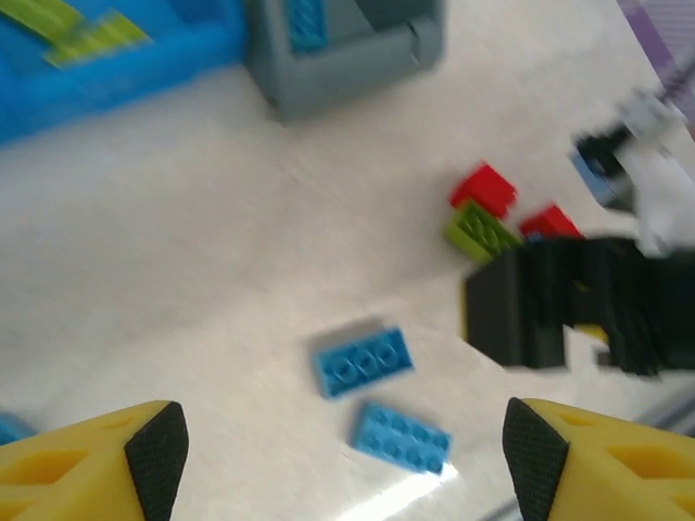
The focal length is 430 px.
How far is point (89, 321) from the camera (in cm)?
26.4
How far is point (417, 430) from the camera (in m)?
0.282
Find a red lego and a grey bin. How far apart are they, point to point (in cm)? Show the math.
Red lego: at (485, 187), depth: about 34.4 cm
Grey bin: at (382, 40), depth: about 31.5 cm
Gap across the image: about 13.5 cm
Depth gap = 34.4 - 31.5 = 2.9 cm
Distance = sqrt(gap across the image^2 + depth gap^2) = sqrt(13.5^2 + 2.9^2) = 13.8 cm
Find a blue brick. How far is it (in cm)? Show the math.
Position in the image: (345, 368)
Opposite edges: (354, 341), (368, 383)
Size in pixels = sqrt((368 - 354)^2 + (383 - 341)^2) = 44 px
Actual size: about 2.9 cm
Distance = focal length * actual size / size in pixels = 430 * 2.9 / 44 = 28.3 cm
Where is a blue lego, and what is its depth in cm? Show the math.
Position in the image: (396, 439)
Opposite edges: (359, 423), (447, 458)
Size in pixels = sqrt((447 - 359)^2 + (458 - 423)^2) = 95 px
Actual size: about 6.6 cm
Distance = focal length * actual size / size in pixels = 430 * 6.6 / 95 = 29.9 cm
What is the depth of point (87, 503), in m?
0.059
